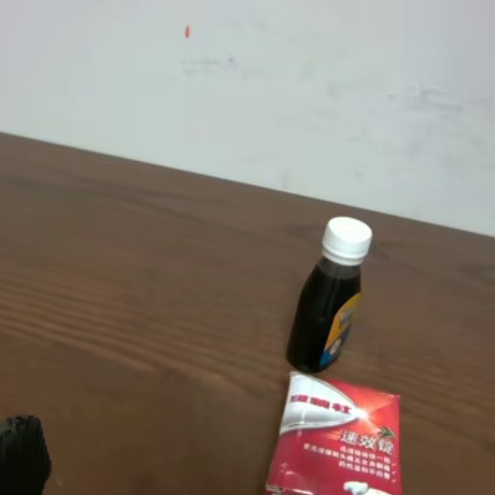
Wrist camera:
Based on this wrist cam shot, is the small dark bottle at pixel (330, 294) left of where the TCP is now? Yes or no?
no
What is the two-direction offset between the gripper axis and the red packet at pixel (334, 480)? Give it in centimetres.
3.6cm to the right, 12.8cm down
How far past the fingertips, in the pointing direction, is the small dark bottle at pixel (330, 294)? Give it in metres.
0.209m
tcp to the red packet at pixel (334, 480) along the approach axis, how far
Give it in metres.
0.096m
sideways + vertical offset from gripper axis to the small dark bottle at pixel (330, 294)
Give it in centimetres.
4.4cm to the right, 8.5cm down
